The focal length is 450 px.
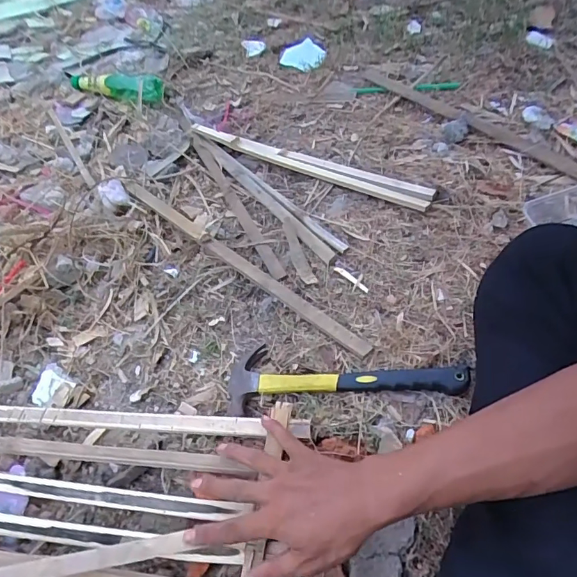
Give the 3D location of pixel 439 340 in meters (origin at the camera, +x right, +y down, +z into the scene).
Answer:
(0.177, 0.061, 0.531)

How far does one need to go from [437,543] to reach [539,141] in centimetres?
62.0

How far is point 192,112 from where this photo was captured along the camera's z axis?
967mm

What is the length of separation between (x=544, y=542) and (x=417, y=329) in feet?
0.811

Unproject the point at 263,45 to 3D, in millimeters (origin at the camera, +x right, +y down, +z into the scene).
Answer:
(-58, -573, 1066)

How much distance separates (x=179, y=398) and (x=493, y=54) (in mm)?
892

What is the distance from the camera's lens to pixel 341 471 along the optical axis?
391 mm

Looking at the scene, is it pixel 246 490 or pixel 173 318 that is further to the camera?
pixel 173 318

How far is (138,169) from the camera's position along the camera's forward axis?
2.656 ft

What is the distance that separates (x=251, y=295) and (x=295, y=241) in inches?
4.14

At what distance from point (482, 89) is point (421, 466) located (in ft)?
2.452

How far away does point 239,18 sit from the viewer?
121.7cm

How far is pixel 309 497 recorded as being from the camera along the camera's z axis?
381 millimetres

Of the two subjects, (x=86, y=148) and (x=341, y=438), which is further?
(x=86, y=148)

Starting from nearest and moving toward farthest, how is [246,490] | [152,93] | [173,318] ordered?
[246,490], [173,318], [152,93]

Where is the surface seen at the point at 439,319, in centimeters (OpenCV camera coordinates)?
(18.5, 3.8, 55.3)

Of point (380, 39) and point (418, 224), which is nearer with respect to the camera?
point (418, 224)

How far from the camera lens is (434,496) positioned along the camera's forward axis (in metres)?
0.350

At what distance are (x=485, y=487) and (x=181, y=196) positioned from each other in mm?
647

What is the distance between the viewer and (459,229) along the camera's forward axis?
0.647 meters

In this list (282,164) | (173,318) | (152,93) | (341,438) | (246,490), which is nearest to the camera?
(246,490)

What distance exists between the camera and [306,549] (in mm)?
365

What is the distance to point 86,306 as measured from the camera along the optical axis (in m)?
0.661
